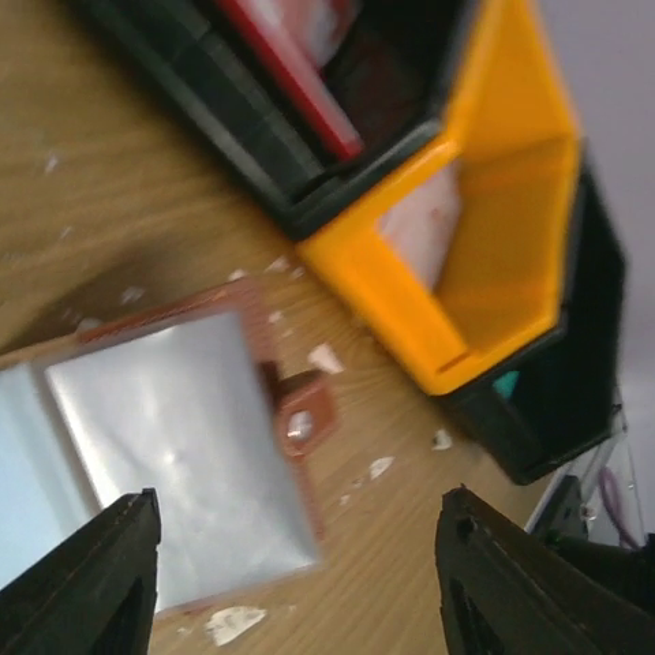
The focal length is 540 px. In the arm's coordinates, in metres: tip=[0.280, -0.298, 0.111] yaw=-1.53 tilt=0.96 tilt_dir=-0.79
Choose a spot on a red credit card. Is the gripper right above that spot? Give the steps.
Red credit card: at (319, 21)
Spot straight below the gripper: (76, 482)
Gap right in the image: about 0.102 m
Gap up in the image: about 0.200 m
Image right, in the arm's axes = (cos(yaw), sin(yaw)) = (cos(-1.53), sin(-1.53)) = (0.041, -0.999)
Image up, in the arm's axes = (-sin(yaw), cos(yaw)) = (0.999, 0.041)
Move = gap right * image right + gap up * image up = 0.102 * (0.041, -0.999) + 0.200 * (0.999, 0.041) = (0.204, -0.094) m
Goal = tip + move = (0.280, -0.298) + (0.204, -0.094) = (0.484, -0.392) m
Length of the move = sqrt(0.204^2 + (-0.094)^2) = 0.225 m
Lined up (within 0.02 m)? 0.225 >= 0.02, so no
